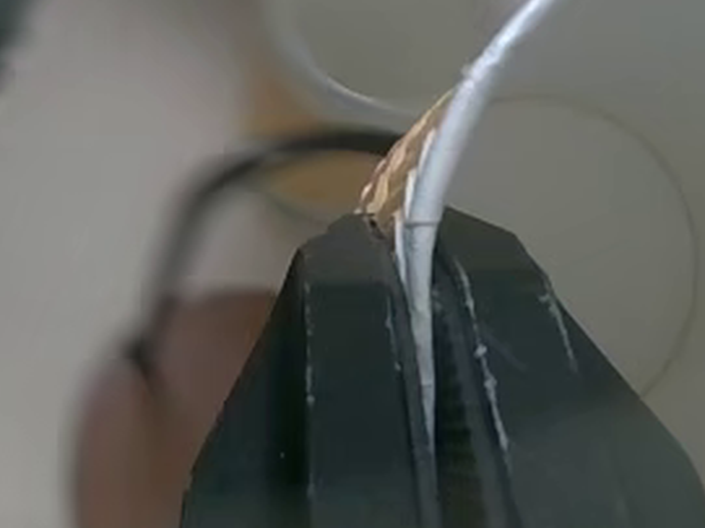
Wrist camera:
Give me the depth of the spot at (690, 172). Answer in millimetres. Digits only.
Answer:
147
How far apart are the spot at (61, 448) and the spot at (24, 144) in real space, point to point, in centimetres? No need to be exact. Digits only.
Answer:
10
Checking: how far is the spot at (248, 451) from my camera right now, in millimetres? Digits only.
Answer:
66
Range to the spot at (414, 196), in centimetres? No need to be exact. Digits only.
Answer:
8
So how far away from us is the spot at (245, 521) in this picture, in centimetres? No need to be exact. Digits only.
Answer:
6
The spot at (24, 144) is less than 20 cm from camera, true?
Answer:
no
